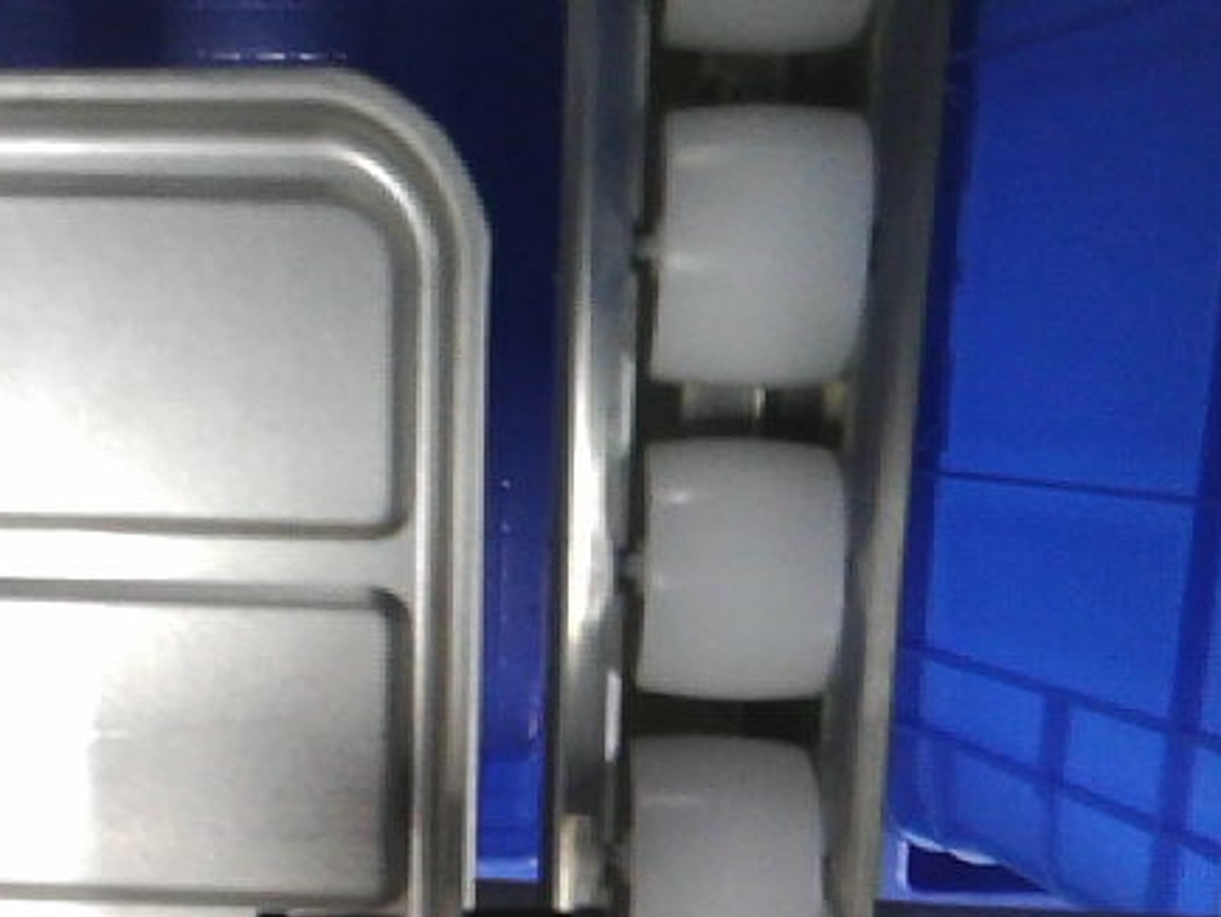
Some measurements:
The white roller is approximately 23 mm in width.
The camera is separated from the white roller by 163 mm.
